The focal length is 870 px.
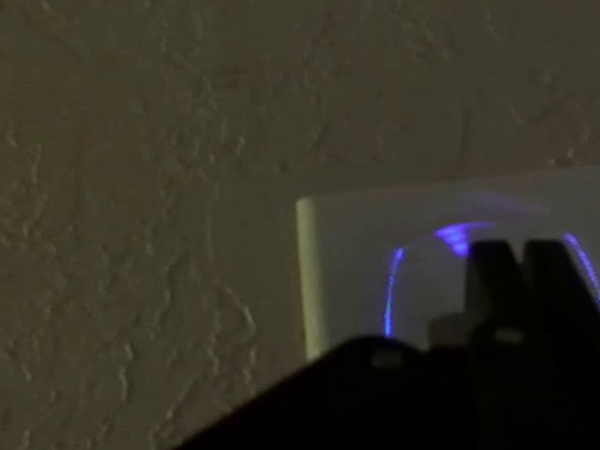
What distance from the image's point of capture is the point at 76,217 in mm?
214

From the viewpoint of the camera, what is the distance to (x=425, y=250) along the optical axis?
19.7 centimetres

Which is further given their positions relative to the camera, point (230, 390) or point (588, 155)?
point (588, 155)

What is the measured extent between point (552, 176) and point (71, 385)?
120 millimetres

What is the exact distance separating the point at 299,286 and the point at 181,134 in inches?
2.20

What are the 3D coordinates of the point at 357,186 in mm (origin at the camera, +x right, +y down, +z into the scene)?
(14, -10, 211)

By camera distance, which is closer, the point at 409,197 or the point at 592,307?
the point at 592,307

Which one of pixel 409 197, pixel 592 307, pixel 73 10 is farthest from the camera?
pixel 73 10

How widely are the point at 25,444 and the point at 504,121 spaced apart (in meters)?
0.135

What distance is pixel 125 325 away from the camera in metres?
0.196

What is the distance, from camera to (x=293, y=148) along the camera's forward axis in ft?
0.721

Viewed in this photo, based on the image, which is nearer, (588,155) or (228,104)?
(588,155)

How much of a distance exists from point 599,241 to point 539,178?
2.2 centimetres

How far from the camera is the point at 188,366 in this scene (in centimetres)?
18.8

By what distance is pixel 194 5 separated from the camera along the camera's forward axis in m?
0.252

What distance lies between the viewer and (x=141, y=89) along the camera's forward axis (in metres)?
0.236

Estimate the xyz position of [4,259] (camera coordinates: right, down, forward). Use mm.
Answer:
(-69, 8, 209)

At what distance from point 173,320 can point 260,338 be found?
20 millimetres

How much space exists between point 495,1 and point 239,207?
0.097 meters

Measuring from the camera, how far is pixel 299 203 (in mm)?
208

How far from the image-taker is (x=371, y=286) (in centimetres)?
19.3

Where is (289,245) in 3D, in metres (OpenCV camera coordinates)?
(-0.002, 0.005, 0.203)

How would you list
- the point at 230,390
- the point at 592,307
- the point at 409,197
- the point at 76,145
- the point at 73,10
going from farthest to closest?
1. the point at 73,10
2. the point at 76,145
3. the point at 409,197
4. the point at 230,390
5. the point at 592,307
